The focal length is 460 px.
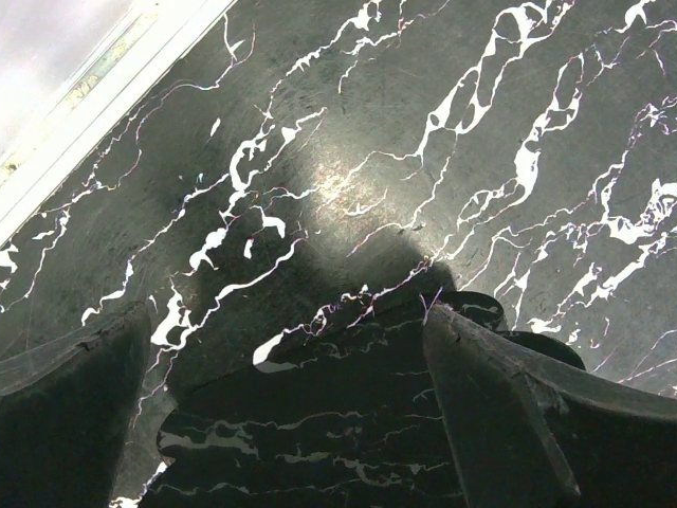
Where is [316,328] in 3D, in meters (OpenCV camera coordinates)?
(-0.014, 0.045, 0.278)

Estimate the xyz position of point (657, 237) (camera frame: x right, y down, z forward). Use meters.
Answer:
(0.201, -0.010, 0.307)

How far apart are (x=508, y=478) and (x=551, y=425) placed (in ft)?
0.07

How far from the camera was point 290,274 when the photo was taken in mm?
267

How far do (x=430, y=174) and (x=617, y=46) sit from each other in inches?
4.97

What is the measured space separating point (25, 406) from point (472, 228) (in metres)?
0.25

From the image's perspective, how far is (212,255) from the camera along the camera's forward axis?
25.6cm

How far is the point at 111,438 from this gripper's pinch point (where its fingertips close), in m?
0.06

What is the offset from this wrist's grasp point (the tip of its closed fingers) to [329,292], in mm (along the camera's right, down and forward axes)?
(11, 4, 126)

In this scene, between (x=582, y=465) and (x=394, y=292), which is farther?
(x=394, y=292)

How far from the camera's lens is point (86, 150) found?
0.23m

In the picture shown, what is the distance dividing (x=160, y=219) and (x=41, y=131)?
0.08 metres

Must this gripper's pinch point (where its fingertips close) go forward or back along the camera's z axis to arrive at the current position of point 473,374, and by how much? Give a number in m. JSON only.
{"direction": "back", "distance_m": 0.030}

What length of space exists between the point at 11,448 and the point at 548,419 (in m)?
0.09

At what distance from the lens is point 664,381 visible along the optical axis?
33.7 cm

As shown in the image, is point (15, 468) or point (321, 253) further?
point (321, 253)

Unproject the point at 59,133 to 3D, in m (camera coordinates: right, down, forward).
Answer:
(-0.147, -0.064, 0.228)

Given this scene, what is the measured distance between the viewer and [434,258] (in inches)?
11.10

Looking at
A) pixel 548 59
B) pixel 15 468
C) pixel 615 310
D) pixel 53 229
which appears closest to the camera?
pixel 15 468

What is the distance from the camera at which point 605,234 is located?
30.0cm

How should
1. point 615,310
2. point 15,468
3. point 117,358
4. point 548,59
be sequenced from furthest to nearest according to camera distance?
point 615,310 → point 548,59 → point 117,358 → point 15,468

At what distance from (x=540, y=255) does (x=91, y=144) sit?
0.884 feet

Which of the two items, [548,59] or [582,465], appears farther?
[548,59]

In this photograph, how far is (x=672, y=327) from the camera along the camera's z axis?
32.7 centimetres

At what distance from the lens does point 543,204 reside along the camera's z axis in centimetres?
28.7

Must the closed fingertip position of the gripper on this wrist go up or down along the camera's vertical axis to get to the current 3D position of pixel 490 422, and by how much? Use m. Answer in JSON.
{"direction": "down", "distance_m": 0.020}

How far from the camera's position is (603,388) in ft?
0.30
